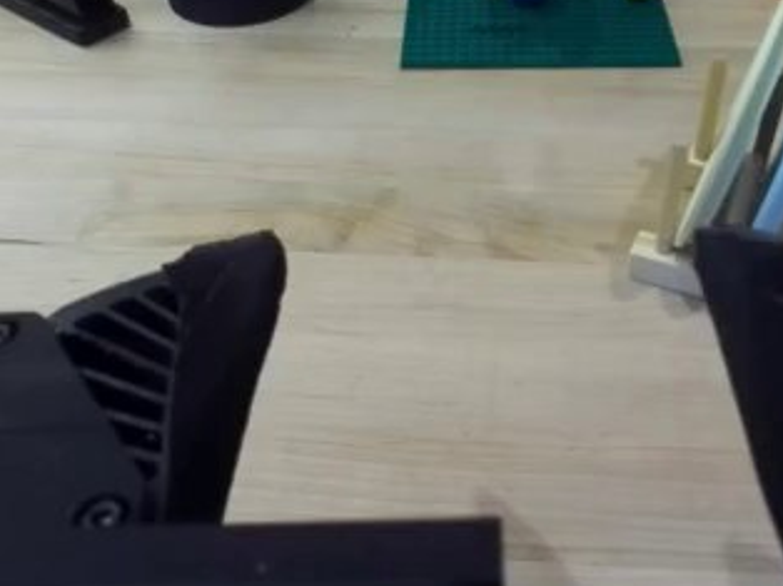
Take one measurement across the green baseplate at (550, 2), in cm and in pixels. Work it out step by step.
Real size ~ 15.8 cm
Endpoints: (407, 4), (658, 1)
Apparent size = sqrt((658 - 407)**2 + (4 - 1)**2) = 251 px
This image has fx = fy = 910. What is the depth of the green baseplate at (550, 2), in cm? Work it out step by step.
Distance from the camera = focal length * real size / apparent size = 910 * 15.8 / 251 = 57.3 cm
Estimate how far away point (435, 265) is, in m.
0.399
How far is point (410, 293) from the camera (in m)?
0.388
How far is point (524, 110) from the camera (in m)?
0.488
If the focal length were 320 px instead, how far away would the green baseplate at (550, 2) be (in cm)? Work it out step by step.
Distance from the camera = focal length * real size / apparent size = 320 * 15.8 / 251 = 20.1 cm
